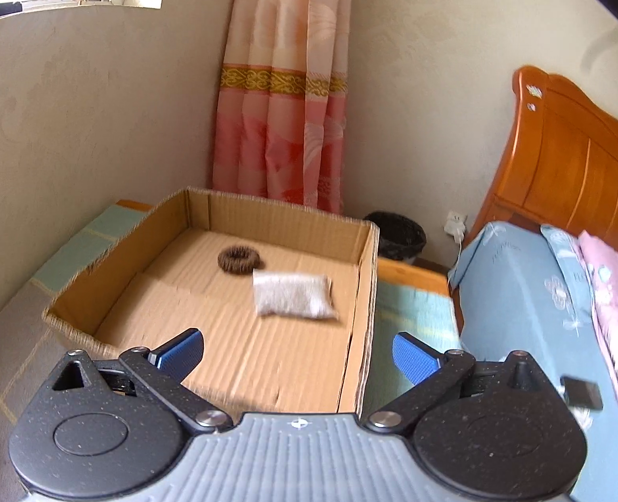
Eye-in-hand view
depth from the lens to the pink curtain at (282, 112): 68.0 centimeters
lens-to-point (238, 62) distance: 62.4 centimeters
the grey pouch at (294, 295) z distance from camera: 28.8 centimeters
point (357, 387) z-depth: 17.0 centimeters
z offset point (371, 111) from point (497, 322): 31.7 centimeters
